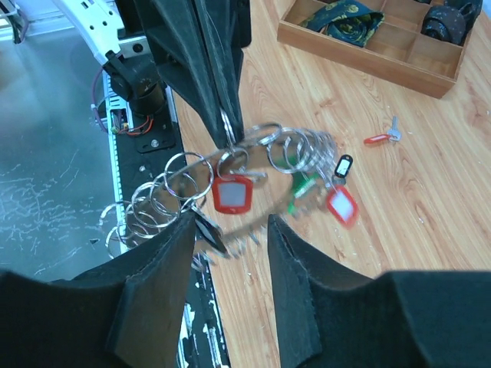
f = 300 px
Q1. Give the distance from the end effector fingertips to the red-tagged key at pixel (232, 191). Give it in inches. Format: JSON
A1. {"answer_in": 0.7}

